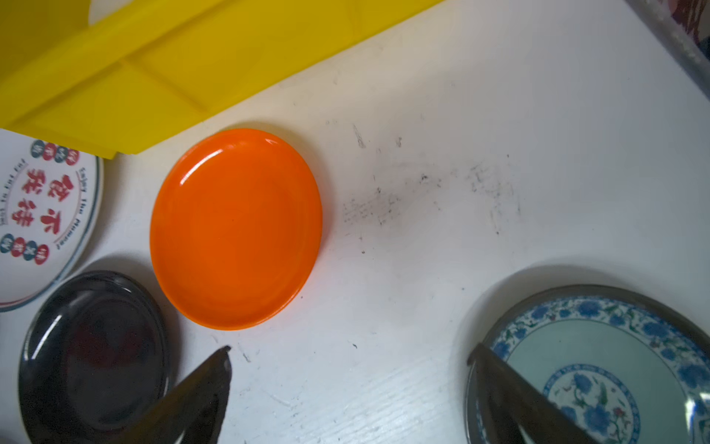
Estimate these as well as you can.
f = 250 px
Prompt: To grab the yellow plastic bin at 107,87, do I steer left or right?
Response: Hmm, left.

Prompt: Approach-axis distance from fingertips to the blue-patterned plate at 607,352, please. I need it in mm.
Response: Still 43mm.

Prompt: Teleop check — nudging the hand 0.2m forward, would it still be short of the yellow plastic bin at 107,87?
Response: Nope

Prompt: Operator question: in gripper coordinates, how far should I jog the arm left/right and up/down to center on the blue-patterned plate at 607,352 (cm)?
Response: You'd move 16.5cm right and 5.7cm down.

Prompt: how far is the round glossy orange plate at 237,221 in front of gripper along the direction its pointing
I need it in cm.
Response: It's 13.2cm.

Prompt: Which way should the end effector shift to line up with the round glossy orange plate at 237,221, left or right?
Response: I'd say left.

